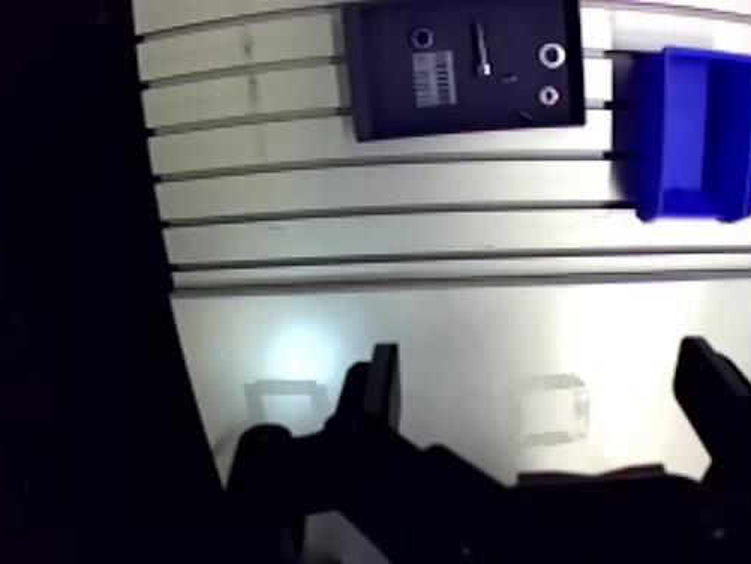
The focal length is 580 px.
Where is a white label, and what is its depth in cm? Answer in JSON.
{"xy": [433, 71], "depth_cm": 50.0}
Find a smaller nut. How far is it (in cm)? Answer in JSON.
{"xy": [418, 33], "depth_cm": 48.0}
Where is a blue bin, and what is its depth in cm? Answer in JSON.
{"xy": [640, 134], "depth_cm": 51.3}
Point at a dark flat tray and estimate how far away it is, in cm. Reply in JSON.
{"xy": [382, 110], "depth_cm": 51.4}
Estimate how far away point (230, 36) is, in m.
0.489
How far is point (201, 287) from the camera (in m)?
0.591
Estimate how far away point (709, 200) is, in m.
0.533
